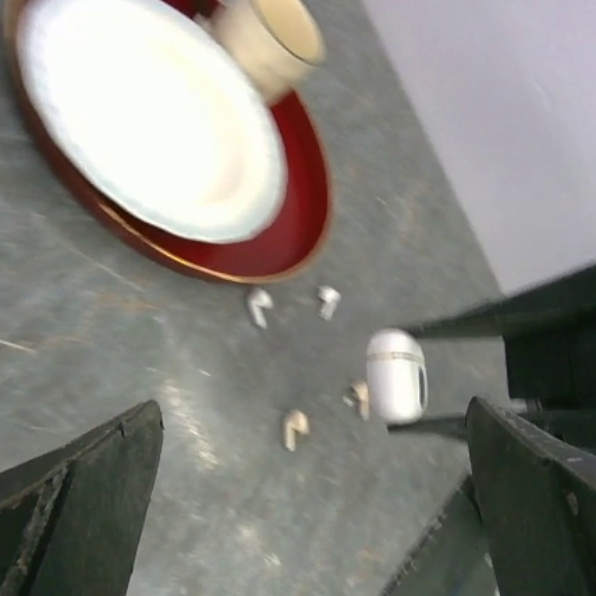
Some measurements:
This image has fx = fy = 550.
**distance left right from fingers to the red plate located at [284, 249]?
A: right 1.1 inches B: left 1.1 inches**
B

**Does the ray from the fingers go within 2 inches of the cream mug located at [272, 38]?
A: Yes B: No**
B

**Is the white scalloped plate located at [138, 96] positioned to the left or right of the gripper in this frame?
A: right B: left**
B

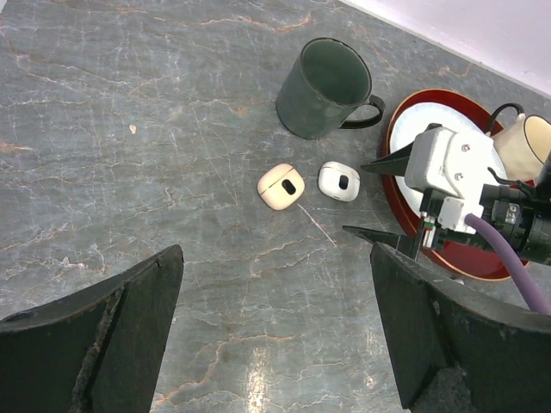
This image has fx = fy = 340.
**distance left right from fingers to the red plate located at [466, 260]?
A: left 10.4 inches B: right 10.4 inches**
B

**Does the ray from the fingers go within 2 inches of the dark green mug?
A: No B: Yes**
A

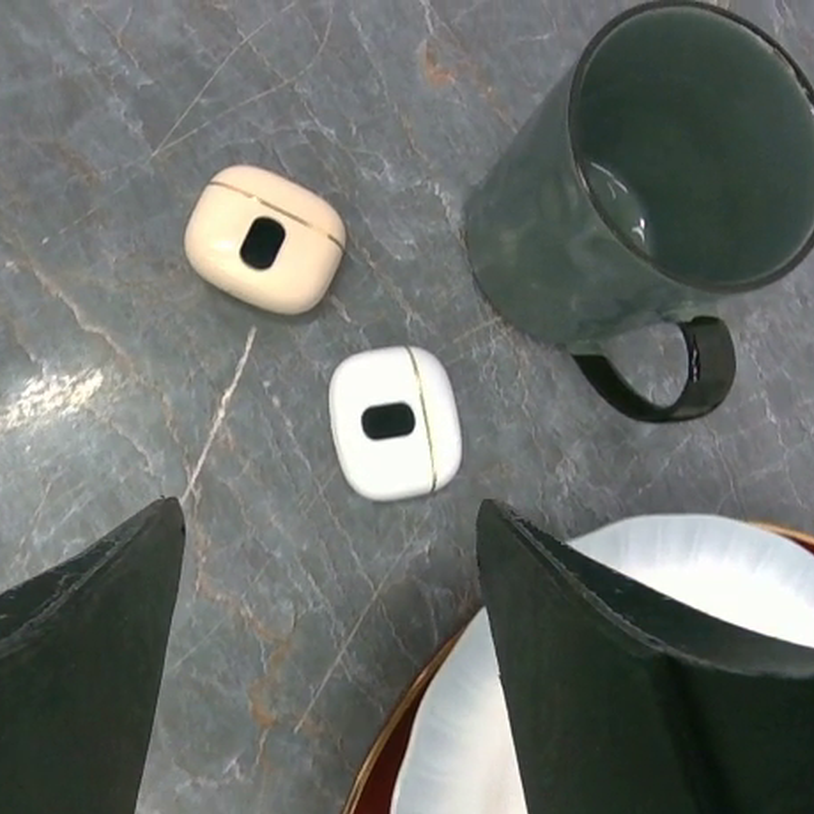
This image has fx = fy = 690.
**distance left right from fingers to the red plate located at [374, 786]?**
Right 0.5 inches.

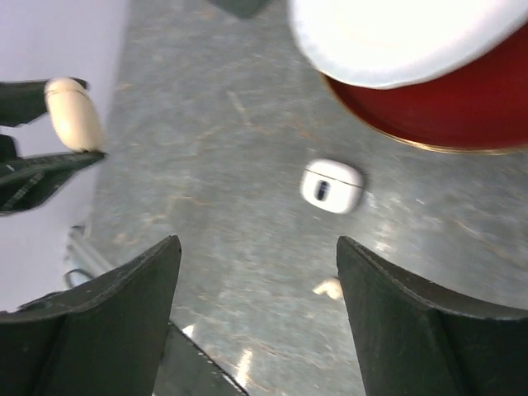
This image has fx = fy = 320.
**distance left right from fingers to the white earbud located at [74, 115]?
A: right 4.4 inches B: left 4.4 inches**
B

